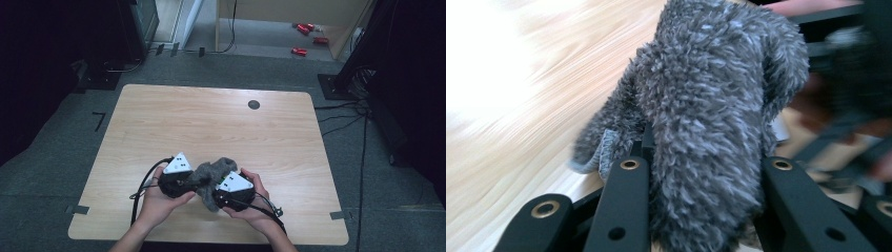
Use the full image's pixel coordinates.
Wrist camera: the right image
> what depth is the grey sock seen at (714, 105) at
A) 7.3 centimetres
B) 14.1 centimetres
A) 7.3 centimetres
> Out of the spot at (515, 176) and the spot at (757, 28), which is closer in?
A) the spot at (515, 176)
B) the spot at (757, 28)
B) the spot at (757, 28)
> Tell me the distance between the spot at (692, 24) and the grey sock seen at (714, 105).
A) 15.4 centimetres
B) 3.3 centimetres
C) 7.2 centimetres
B) 3.3 centimetres
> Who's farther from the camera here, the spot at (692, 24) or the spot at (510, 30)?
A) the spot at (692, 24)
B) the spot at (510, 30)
B) the spot at (510, 30)
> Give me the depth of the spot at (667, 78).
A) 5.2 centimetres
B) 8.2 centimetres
B) 8.2 centimetres
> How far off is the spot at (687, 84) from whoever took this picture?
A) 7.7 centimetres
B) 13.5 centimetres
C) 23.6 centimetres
A) 7.7 centimetres
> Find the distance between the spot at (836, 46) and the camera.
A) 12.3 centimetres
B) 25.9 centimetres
A) 12.3 centimetres
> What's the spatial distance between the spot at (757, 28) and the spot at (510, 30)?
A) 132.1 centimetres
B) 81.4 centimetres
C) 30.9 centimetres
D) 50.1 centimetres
C) 30.9 centimetres
